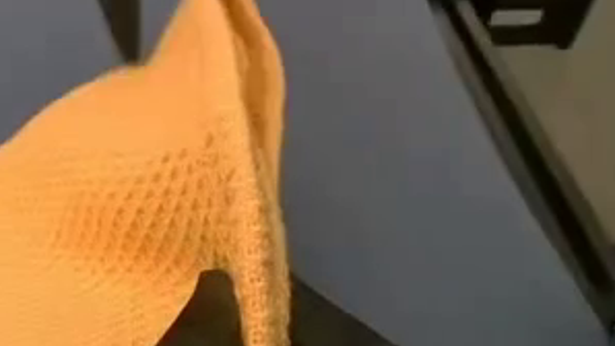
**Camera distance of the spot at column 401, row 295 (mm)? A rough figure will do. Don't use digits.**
One hundred eighty-seven millimetres

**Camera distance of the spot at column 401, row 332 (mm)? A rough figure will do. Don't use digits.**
One hundred seventy-eight millimetres

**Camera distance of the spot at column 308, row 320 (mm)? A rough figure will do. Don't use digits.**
Eighty-six millimetres

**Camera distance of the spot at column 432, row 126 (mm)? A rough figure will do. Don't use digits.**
Two hundred thirty-eight millimetres

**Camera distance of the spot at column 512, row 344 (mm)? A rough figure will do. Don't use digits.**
One hundred seventy-nine millimetres

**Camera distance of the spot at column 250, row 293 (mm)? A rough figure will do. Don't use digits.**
Ninety-four millimetres

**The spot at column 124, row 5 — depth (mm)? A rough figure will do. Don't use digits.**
One hundred seventy-one millimetres

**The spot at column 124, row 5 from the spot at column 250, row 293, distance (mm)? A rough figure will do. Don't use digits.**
One hundred six millimetres

